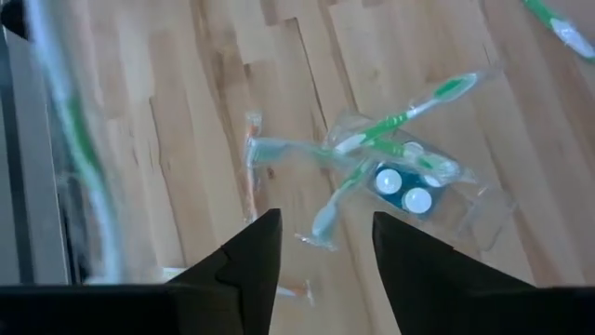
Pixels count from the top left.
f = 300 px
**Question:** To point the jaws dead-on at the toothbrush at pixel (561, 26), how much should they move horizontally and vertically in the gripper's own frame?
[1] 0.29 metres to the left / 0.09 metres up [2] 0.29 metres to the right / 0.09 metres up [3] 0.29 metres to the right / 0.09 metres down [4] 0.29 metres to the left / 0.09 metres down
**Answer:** 2

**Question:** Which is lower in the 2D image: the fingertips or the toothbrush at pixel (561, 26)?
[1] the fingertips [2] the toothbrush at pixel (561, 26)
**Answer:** 1

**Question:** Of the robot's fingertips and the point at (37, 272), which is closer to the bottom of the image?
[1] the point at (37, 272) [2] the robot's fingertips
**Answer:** 1

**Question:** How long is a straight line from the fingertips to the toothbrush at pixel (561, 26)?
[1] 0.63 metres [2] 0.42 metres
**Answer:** 2

